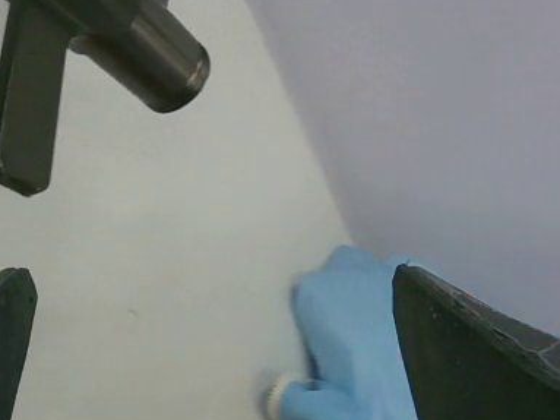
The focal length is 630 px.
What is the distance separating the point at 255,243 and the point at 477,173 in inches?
11.08

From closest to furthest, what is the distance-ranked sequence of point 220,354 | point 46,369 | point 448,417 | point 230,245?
point 448,417 < point 46,369 < point 220,354 < point 230,245

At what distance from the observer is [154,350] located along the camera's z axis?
1.365 ft

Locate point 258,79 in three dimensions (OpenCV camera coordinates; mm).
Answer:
(-26, -146, 711)

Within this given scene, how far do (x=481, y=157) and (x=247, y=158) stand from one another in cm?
26.2

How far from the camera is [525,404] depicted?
0.09m

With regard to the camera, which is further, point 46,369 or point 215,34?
point 215,34

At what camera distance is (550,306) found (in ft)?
2.30

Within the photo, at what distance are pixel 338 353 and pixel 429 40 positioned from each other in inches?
14.43

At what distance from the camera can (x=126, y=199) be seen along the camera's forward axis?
44.9cm

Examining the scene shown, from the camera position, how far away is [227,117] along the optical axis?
618 millimetres

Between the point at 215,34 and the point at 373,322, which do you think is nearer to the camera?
the point at 373,322

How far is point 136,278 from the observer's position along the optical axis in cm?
42.7

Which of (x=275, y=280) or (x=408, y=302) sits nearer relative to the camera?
(x=408, y=302)

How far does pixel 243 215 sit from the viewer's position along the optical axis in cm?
57.6

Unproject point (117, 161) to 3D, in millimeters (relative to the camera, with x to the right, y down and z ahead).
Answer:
(-120, -36, 456)

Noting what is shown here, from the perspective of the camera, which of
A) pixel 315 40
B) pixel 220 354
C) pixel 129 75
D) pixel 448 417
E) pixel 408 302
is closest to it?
pixel 448 417

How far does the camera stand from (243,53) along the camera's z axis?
0.70 metres

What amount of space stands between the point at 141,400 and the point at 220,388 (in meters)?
0.08

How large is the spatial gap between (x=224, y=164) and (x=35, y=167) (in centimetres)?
45.1

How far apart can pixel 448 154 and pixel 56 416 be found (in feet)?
1.71

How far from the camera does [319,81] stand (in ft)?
2.52

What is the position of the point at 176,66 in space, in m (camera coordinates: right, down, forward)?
(-0.030, -0.041, 0.181)
